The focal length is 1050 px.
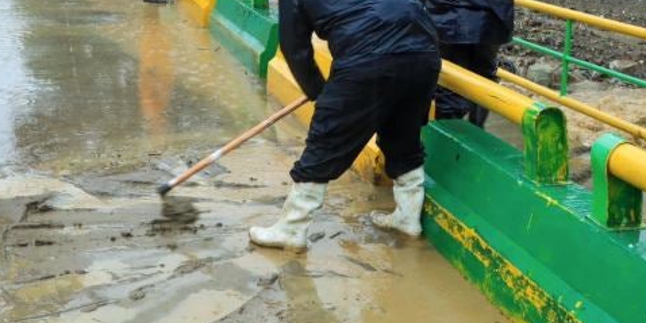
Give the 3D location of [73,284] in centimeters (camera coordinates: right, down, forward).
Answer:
(-103, 51, 435)

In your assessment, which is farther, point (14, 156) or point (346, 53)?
point (14, 156)

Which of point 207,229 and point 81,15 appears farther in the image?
point 81,15

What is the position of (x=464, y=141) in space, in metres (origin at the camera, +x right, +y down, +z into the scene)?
(0.65, -0.09, 4.80)

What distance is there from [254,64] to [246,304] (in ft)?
14.7

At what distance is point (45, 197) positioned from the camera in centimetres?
542

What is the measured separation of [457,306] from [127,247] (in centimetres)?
153

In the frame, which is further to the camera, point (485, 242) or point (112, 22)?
point (112, 22)

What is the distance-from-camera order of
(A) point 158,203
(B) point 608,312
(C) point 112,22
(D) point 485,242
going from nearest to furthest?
(B) point 608,312, (D) point 485,242, (A) point 158,203, (C) point 112,22

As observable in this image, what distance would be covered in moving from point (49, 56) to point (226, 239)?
4.72m

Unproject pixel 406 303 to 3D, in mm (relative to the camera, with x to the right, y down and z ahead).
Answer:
(336, 572, 4262)

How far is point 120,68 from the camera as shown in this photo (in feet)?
28.3

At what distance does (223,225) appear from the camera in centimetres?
510

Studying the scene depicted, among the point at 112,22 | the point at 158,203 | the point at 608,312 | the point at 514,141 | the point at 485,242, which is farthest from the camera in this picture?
the point at 112,22

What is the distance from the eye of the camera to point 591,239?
3.64 metres

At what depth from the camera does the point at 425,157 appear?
4894mm

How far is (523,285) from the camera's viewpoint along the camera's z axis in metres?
3.99

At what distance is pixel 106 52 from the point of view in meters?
9.28

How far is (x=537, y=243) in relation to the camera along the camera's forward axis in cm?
398

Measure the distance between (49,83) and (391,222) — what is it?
3951 mm

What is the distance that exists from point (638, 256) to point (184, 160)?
335cm

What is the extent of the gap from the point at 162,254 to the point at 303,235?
63cm

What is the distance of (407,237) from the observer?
4.96 m
